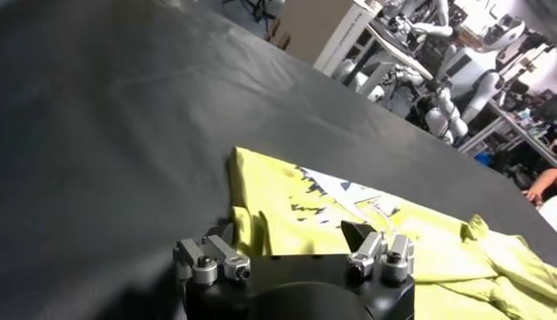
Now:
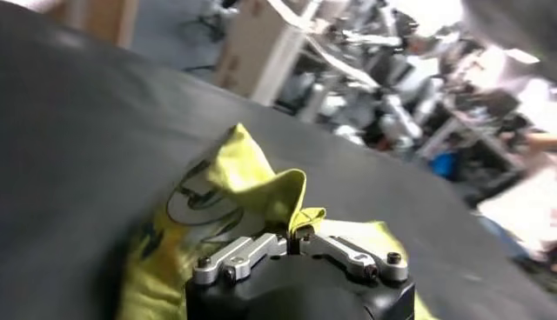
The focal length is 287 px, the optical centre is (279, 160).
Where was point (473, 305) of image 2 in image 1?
out of view
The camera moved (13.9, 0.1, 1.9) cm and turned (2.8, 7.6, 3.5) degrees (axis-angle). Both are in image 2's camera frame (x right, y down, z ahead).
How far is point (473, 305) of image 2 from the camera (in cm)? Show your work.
In image 1: out of view, so can't triangulate
Depth by eye ≈ 59.5 cm
